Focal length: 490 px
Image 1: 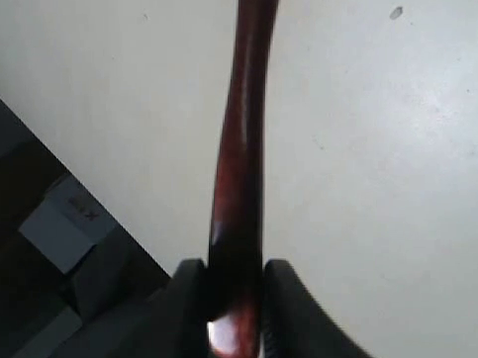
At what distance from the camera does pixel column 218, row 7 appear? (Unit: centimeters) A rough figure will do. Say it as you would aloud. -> Twenty-five centimetres
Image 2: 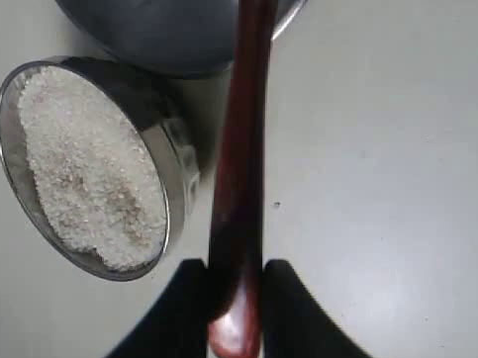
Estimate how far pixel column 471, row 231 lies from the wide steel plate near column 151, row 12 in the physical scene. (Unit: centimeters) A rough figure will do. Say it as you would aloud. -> Twenty-one centimetres
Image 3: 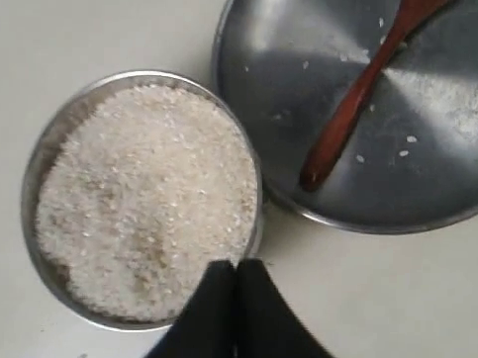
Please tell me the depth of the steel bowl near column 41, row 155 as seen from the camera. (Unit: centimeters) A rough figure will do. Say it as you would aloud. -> Twenty-seven centimetres
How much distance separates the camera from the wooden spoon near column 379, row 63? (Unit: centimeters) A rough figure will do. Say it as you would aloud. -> Twenty-nine centimetres
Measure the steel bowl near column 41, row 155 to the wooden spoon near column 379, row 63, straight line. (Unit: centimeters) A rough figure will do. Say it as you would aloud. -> Twenty centimetres
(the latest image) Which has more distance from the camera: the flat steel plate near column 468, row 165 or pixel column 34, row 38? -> Pixel column 34, row 38
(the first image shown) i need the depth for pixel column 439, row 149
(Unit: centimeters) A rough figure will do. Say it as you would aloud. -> Twenty-one centimetres
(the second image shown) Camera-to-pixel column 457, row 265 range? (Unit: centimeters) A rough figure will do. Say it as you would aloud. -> Twenty-five centimetres
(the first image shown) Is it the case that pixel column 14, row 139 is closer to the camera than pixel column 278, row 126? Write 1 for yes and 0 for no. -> 0
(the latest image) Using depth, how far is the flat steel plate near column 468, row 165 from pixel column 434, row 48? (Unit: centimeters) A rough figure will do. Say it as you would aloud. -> Seven centimetres
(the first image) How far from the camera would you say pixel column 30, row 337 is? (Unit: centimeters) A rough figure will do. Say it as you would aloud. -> One hundred ninety-one centimetres
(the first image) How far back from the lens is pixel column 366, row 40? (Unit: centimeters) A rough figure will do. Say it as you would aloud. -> Twenty centimetres
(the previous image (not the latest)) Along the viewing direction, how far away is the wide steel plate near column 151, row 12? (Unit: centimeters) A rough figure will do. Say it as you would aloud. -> Twenty-eight centimetres
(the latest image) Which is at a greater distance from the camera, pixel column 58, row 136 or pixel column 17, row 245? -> Pixel column 17, row 245
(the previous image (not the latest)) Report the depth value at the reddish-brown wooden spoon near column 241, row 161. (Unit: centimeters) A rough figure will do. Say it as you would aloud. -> Eleven centimetres
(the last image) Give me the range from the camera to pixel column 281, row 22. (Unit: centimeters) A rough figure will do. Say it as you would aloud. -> Thirty-one centimetres
